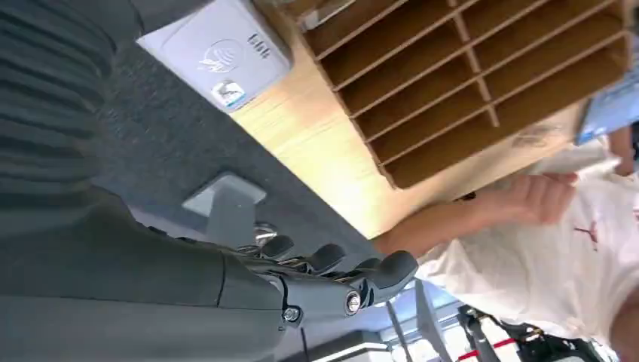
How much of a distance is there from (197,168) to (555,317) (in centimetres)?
134.3

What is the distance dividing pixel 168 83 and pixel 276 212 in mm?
988

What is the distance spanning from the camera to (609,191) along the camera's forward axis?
0.680m

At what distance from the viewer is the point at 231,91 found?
11.49 inches

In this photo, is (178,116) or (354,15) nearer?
(354,15)

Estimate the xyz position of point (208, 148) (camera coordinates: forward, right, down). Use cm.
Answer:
(138.0, -47.3, -14.5)

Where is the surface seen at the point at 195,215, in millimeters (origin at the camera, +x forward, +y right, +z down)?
(1729, -662, 171)

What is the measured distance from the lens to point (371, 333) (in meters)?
5.417

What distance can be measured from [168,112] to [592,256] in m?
1.280

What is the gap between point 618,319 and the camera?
0.584 metres

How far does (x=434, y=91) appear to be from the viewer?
25.5 cm

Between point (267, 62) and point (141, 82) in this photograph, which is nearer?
point (267, 62)

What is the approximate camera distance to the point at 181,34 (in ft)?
0.795

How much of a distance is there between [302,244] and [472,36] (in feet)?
7.168

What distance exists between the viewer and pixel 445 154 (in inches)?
11.06

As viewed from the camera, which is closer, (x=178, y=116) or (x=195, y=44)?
(x=195, y=44)

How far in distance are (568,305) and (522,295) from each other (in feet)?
0.270

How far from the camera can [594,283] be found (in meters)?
0.603

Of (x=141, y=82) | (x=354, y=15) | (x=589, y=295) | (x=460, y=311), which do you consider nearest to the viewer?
(x=354, y=15)

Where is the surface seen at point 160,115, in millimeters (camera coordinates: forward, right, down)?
(1186, -582, -249)

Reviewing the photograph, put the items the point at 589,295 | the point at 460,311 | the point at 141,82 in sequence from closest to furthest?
the point at 589,295 → the point at 141,82 → the point at 460,311

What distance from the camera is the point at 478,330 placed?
1.740 metres

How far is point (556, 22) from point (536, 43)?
1.9cm
